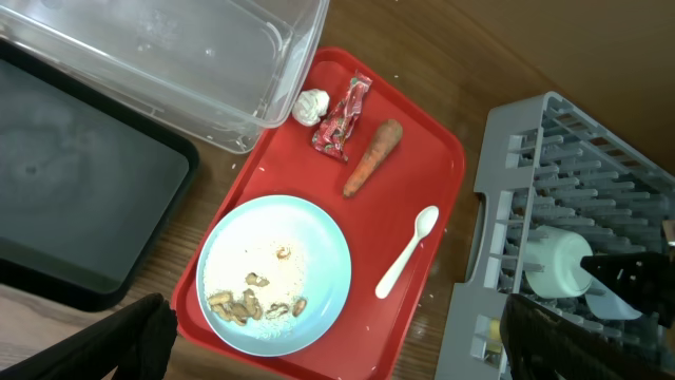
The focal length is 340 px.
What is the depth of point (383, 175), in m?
0.496
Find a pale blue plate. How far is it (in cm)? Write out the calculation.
Pixel: (277, 212)
Endpoints: (237, 349), (310, 202)
Apparent size = sqrt((310 - 237)^2 + (349 - 202)^2) = 164 px
Physical size: about 18.4 cm
Distance = focal length * physical size / apparent size = 340 * 18.4 / 164 = 38.1 cm
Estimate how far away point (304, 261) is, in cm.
42.6
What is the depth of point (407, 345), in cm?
48.7
